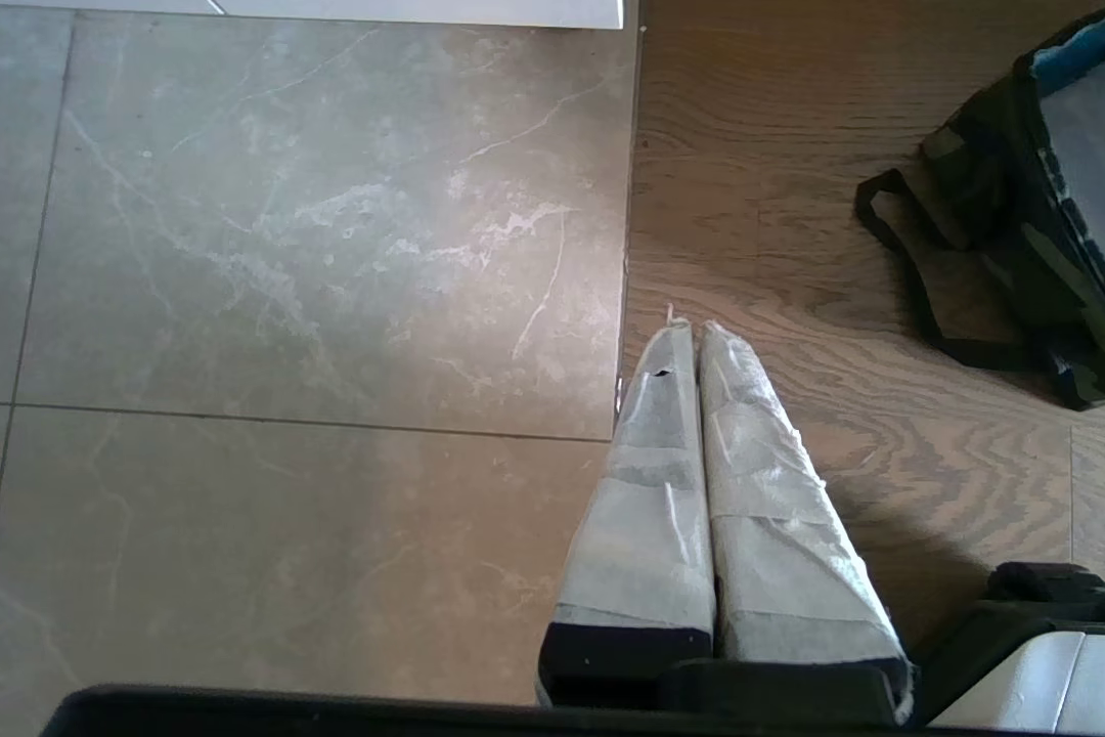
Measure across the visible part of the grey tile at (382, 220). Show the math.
Real span: about 59.4 cm
Endpoints: (52, 201), (624, 235)
Apparent span = sqrt((624 - 52)^2 + (235 - 201)^2) = 573 px
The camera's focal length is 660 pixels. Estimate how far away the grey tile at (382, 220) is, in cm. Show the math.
Distance = focal length * real span / apparent span = 660 * 59.4 / 573 = 68.4 cm
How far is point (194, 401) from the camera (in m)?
0.637
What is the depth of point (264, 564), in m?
0.617
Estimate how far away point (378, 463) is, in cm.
62.5
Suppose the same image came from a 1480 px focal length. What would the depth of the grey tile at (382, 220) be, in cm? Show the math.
Distance = focal length * real span / apparent span = 1480 * 59.4 / 573 = 153.4 cm
